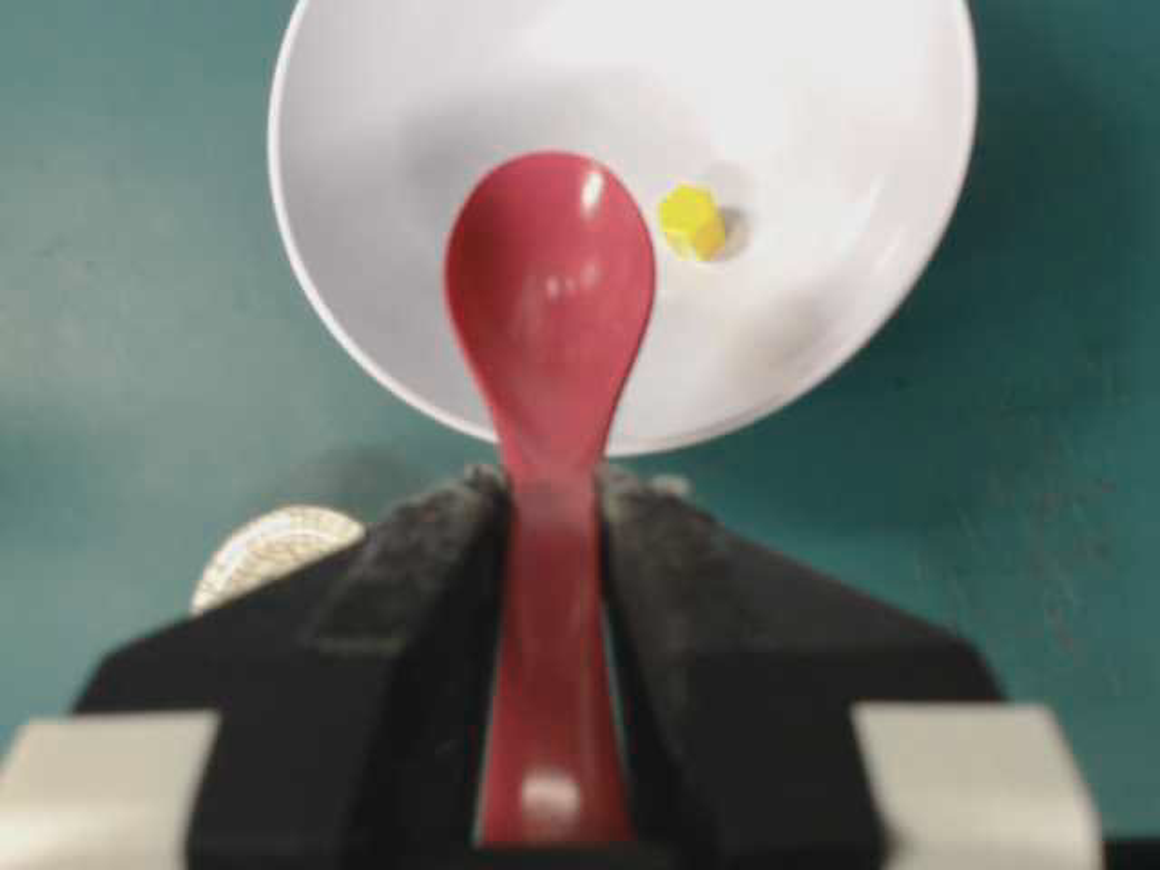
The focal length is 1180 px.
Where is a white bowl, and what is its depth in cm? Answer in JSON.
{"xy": [818, 272], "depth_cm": 28.3}
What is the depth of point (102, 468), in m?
0.36
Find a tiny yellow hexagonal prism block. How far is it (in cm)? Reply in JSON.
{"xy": [693, 222], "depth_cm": 29.4}
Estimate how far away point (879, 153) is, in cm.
27.6
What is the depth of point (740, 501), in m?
0.31
